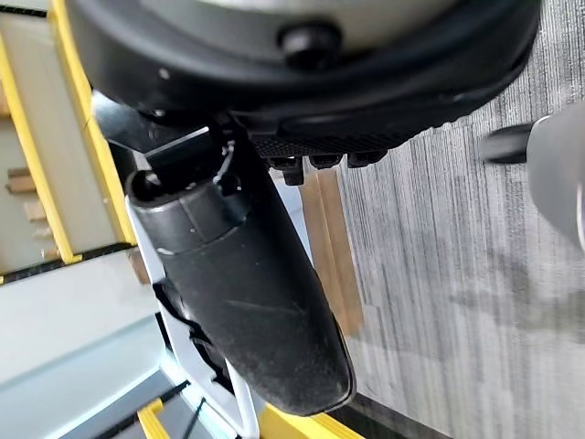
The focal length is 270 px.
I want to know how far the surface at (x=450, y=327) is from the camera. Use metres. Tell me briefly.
Relative to the camera, the surface at (x=450, y=327) sits at a depth of 0.678 metres.

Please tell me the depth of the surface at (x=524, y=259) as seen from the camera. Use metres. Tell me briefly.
The surface at (x=524, y=259) sits 0.538 metres from the camera.

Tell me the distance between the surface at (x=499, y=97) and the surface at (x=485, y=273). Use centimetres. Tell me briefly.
The surface at (x=499, y=97) and the surface at (x=485, y=273) are 34.7 centimetres apart.

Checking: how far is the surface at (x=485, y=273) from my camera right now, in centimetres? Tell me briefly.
Along the camera's viewing axis, the surface at (x=485, y=273) is 59.2 centimetres out.

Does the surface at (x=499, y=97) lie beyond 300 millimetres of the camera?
Yes

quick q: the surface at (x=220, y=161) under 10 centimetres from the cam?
Yes

